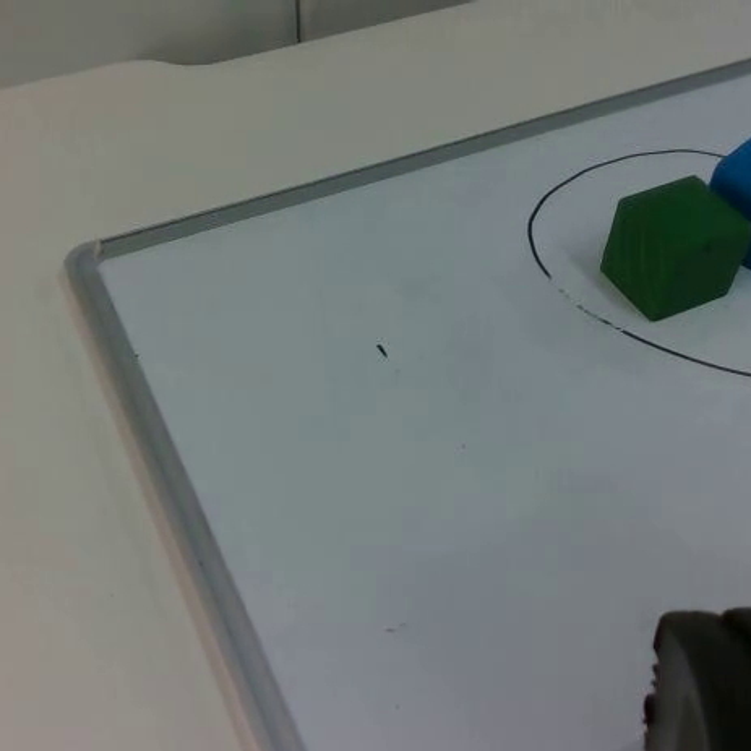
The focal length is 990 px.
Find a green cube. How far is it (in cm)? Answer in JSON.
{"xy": [678, 242], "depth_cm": 50.1}
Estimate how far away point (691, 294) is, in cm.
53.0
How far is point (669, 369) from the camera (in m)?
0.51
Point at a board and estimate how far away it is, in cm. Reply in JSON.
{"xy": [448, 477], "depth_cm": 46.9}
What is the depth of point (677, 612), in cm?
42.1
